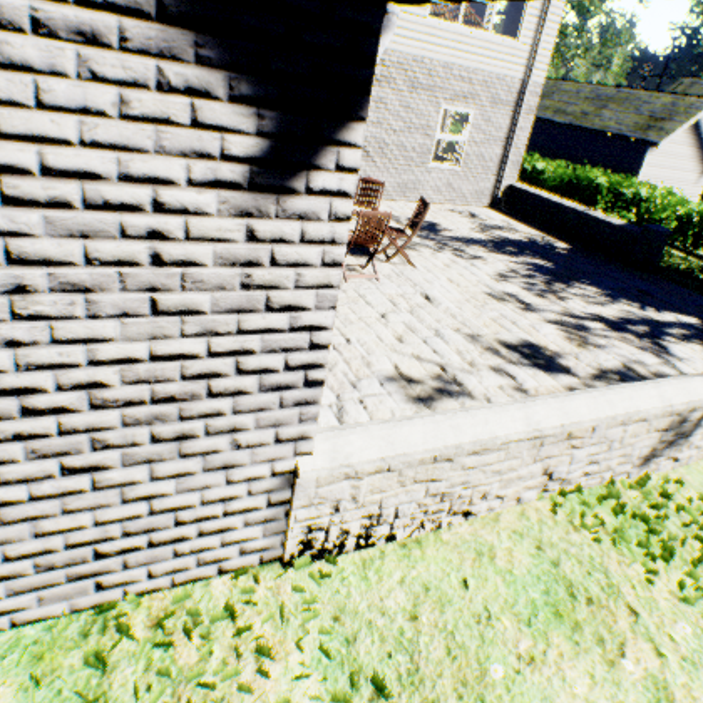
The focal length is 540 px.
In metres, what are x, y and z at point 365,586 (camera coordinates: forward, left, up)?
(3.51, -0.10, -1.45)

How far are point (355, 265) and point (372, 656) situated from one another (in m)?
6.20

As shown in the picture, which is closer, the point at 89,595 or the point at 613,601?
the point at 89,595

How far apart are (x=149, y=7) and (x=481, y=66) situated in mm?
13298

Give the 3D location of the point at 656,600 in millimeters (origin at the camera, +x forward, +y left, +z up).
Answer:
(3705, -2079, -1666)

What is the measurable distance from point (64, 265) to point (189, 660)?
2.11m

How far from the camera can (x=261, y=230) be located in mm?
2397

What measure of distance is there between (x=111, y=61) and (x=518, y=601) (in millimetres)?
3681

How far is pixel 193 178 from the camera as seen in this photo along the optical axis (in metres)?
2.17

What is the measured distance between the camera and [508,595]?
360 cm

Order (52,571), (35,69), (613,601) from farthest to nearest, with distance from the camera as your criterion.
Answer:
(613,601), (52,571), (35,69)

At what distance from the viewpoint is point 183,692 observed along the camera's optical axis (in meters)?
2.83

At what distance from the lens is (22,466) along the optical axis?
2521mm

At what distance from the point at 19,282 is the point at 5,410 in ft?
1.95

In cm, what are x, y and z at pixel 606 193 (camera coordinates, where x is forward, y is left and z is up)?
(2177, -1089, 678)

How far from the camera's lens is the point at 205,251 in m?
2.35

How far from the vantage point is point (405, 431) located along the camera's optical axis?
3516 millimetres

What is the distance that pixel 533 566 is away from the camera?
382cm

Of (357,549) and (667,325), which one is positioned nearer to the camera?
(357,549)

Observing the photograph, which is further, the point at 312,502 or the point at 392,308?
the point at 392,308

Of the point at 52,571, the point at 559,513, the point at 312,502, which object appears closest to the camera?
the point at 52,571

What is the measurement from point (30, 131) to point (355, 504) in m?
2.66

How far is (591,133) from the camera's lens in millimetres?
25586
